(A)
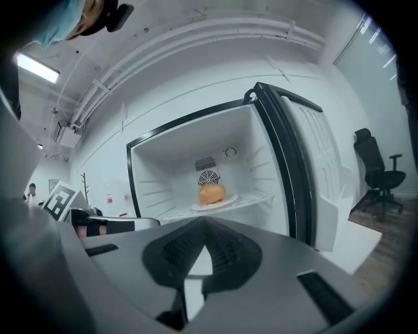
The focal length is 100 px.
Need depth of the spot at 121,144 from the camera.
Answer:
1110 millimetres
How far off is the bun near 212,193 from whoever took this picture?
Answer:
289 millimetres
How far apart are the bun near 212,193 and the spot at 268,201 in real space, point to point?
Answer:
169 millimetres
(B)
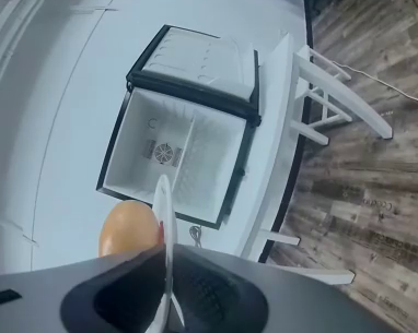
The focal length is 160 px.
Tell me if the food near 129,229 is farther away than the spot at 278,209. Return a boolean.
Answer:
false
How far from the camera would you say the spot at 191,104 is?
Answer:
540 millimetres
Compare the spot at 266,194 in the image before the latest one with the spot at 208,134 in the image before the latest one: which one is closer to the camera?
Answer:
the spot at 266,194 in the image before the latest one
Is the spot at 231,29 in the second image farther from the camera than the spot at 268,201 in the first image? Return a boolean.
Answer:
true
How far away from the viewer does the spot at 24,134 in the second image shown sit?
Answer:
909 millimetres
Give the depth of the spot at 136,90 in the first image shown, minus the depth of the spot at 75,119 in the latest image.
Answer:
161 millimetres
